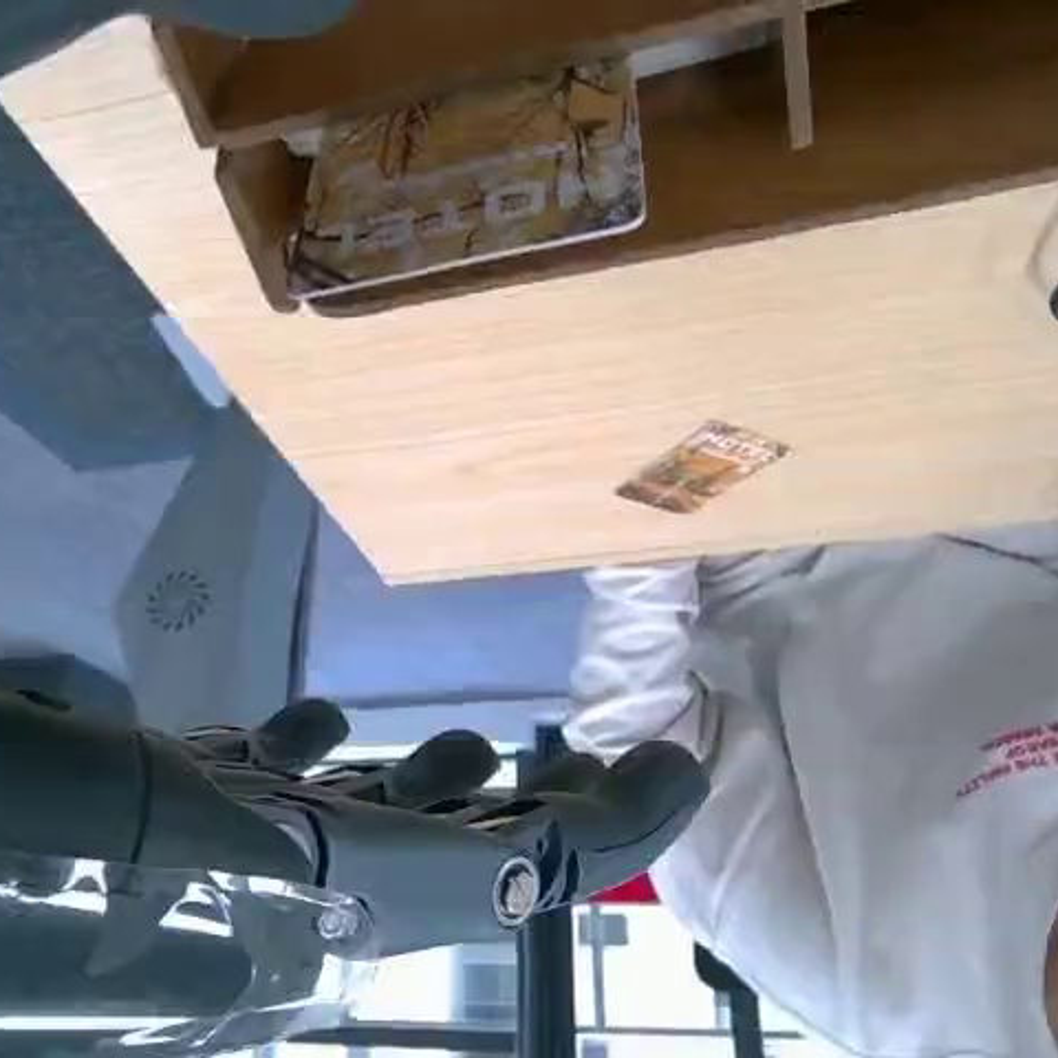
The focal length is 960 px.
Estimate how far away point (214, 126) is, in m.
0.170
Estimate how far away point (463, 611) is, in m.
2.733
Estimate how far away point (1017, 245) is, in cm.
35.4
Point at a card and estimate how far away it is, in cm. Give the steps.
Position in the image: (474, 181)
Edge pixels: (302, 210), (638, 137)
Span in pixels = √((638 - 302)² + (210 - 137)²) = 344 px
Physical span ≈ 5.3 cm
Distance from the camera = focal length × physical span / span in pixels = 960 × 5.3 / 344 = 14.8 cm
